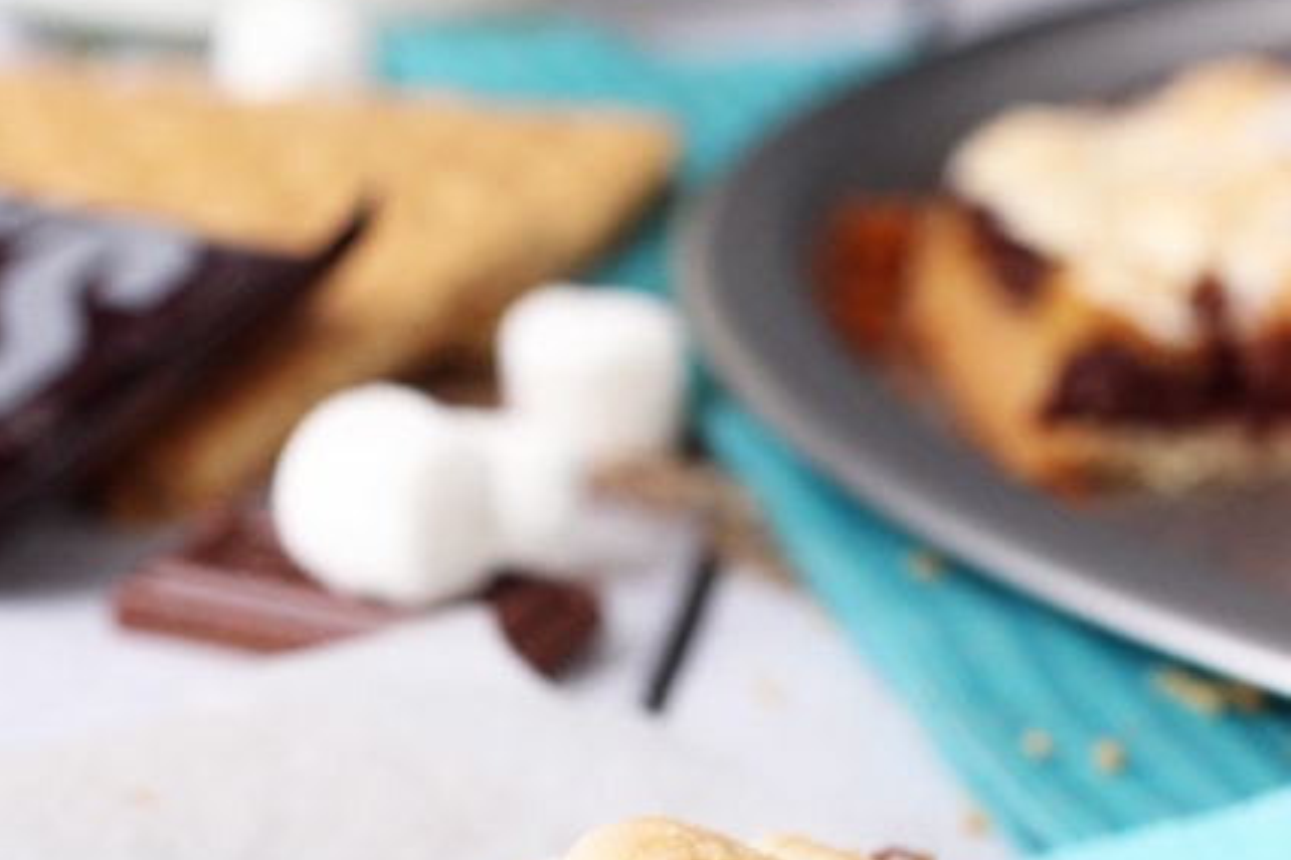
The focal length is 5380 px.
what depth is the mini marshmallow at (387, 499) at ~14.1 in
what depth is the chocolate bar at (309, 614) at ~14.2 in
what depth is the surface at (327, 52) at ~17.8 in
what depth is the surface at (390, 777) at ~12.9 in
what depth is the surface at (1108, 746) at ~13.3 in
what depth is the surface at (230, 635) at ~14.4 in
